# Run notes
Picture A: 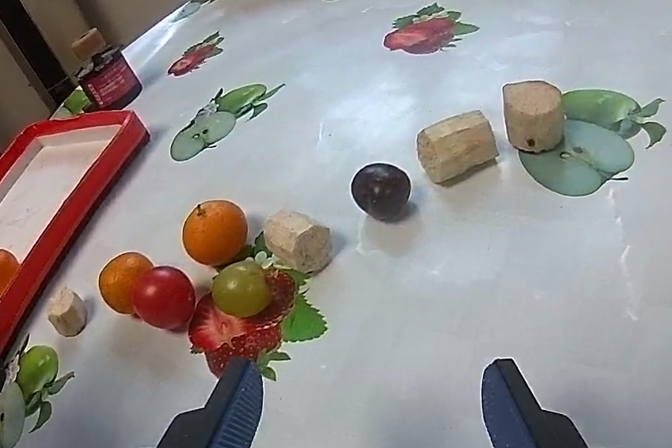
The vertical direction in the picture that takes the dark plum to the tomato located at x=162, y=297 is down.
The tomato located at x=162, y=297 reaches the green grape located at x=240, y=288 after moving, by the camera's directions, 4.1 cm to the right, 0.5 cm up and 0.5 cm back.
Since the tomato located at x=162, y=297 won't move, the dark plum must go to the left in the image to meet it.
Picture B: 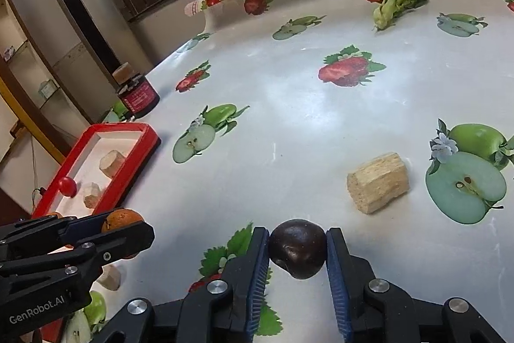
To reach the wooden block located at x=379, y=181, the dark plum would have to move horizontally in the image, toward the right.
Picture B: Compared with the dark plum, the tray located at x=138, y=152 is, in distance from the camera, farther.
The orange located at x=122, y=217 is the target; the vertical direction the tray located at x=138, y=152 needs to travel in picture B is down.
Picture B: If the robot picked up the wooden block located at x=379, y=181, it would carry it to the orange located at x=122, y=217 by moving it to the left in the frame.
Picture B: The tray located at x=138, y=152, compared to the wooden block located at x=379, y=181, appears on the left side in the image.
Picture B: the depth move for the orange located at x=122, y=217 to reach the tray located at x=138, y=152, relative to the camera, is farther
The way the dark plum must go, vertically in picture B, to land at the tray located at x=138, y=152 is up.
